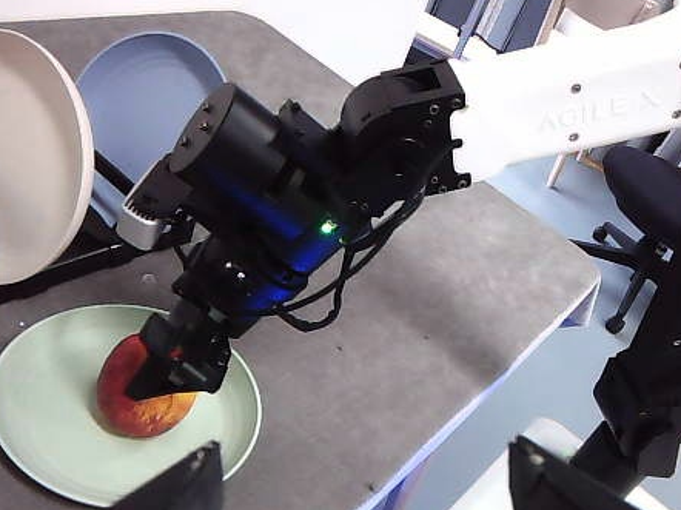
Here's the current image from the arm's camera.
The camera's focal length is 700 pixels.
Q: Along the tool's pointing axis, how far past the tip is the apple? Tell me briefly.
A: Looking down the gripper's axis, the fingertips are behind the apple by 34 centimeters.
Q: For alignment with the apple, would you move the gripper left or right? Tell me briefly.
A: To center on the apple, the arm must translate left.
